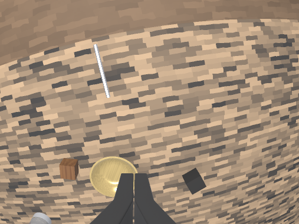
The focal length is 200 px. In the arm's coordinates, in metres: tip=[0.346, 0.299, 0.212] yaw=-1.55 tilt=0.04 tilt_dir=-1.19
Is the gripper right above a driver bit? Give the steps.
Driver bit: pixel (101, 71)
Going straight down, the gripper lands at: (130, 108)
Offset right in the image: about -0.044 m
Offset up in the image: about 0.059 m
Image right, in the arm's axes = (cos(yaw), sin(yaw)) = (cos(-1.55), sin(-1.55)) = (0.021, -1.000)
Image up, in the arm's axes = (-sin(yaw), cos(yaw)) = (1.000, 0.021)
Move = offset right * image right + offset up * image up = -0.044 * (0.021, -1.000) + 0.059 * (1.000, 0.021) = (0.058, 0.045) m
New position = tip + move = (0.346, 0.299) + (0.058, 0.045) = (0.404, 0.344) m
Distance to move = sqrt(0.058^2 + 0.045^2) = 0.073 m
Lined up (within 0.02 m)? 0.073 >= 0.02, so no
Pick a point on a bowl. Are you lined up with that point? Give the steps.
Bowl: pixel (110, 174)
Going straight down, the gripper lands at: (130, 108)
Offset right in the image: about -0.035 m
Offset up in the image: about -0.117 m
Image right, in the arm's axes = (cos(yaw), sin(yaw)) = (cos(-1.55), sin(-1.55)) = (0.021, -1.000)
Image up, in the arm's axes = (-sin(yaw), cos(yaw)) = (1.000, 0.021)
Move = offset right * image right + offset up * image up = -0.035 * (0.021, -1.000) + (-0.117) * (1.000, 0.021) = (-0.118, 0.033) m
New position = tip + move = (0.346, 0.299) + (-0.118, 0.033) = (0.228, 0.332) m
Distance to move = sqrt((-0.118)^2 + 0.033^2) = 0.123 m
Lined up (within 0.02 m)? 0.123 >= 0.02, so no
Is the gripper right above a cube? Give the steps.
Cube: pixel (69, 168)
Going straight down, the gripper lands at: (130, 108)
Offset right in the image: about -0.101 m
Offset up in the image: about -0.096 m
Image right, in the arm's axes = (cos(yaw), sin(yaw)) = (cos(-1.55), sin(-1.55)) = (0.021, -1.000)
Image up, in the arm's axes = (-sin(yaw), cos(yaw)) = (1.000, 0.021)
Move = offset right * image right + offset up * image up = -0.101 * (0.021, -1.000) + (-0.096) * (1.000, 0.021) = (-0.098, 0.099) m
New position = tip + move = (0.346, 0.299) + (-0.098, 0.099) = (0.248, 0.398) m
Distance to move = sqrt((-0.098)^2 + 0.099^2) = 0.139 m
Lined up (within 0.02 m)? 0.139 >= 0.02, so no
